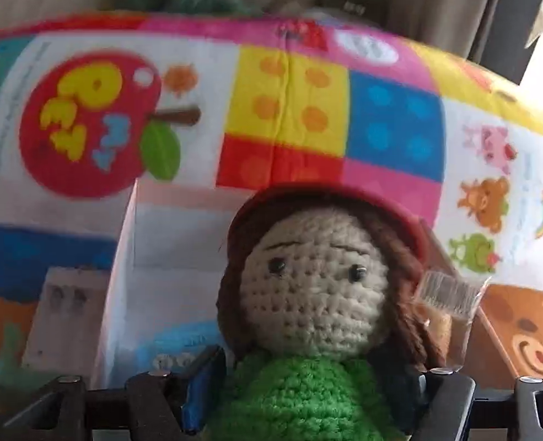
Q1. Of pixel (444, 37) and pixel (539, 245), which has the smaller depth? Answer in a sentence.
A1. Pixel (539, 245) is nearer the lens.

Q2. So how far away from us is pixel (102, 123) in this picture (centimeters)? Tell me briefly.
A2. About 29.6 centimeters.

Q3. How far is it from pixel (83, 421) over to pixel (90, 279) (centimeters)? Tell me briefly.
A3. Close to 17.3 centimeters.

